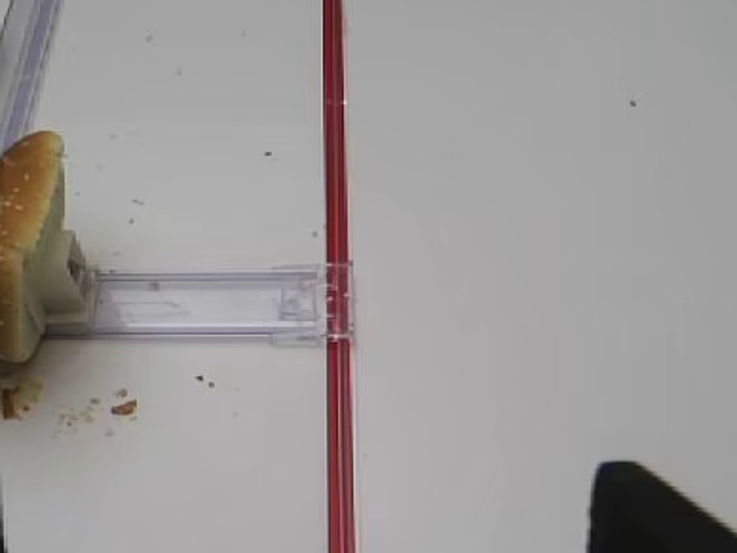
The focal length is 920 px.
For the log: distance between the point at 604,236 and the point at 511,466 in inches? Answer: approximately 5.0 inches
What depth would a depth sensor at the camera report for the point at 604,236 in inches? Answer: approximately 17.2 inches
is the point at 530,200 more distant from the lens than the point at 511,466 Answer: yes
